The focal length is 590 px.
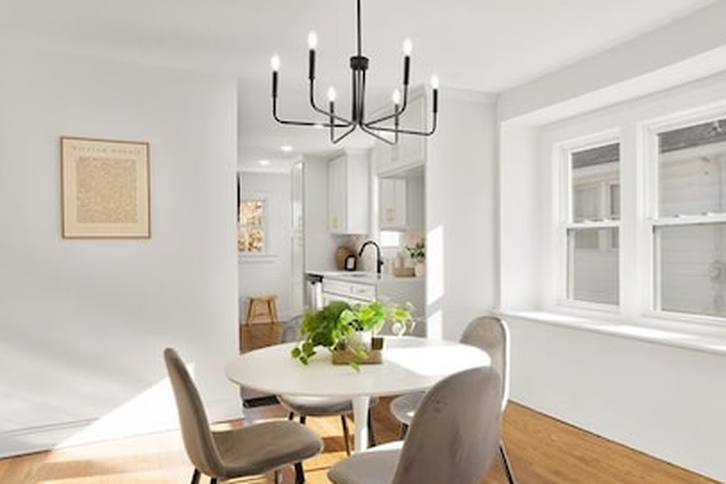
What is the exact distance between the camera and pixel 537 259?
4753 mm

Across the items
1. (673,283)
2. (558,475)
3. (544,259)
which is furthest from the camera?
(544,259)

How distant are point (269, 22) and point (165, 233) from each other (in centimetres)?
161

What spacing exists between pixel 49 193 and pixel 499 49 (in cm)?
290

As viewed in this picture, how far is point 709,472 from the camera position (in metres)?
2.91

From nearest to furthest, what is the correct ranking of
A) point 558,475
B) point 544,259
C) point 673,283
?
point 558,475 → point 673,283 → point 544,259

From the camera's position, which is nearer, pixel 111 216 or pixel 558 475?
pixel 558 475

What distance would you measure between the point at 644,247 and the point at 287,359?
2.62 metres

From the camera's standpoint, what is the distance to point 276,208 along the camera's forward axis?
9568 mm

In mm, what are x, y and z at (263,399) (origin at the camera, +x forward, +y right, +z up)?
(4930, -795, -1288)

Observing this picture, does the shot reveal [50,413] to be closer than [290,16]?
No

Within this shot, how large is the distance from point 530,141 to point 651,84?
133cm

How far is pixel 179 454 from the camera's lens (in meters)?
3.65

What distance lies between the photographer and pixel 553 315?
4.41m

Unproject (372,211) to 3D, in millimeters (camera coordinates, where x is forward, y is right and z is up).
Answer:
(7146, 136, 360)

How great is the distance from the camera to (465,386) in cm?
165

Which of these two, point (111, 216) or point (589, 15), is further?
point (111, 216)

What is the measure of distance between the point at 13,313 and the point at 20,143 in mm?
1016

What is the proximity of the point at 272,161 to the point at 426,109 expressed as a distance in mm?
4449

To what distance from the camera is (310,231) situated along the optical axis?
7892mm

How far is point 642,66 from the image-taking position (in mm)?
3325

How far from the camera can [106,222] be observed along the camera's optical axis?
397 centimetres

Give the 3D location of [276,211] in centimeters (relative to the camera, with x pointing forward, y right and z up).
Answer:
(956, -133, 47)
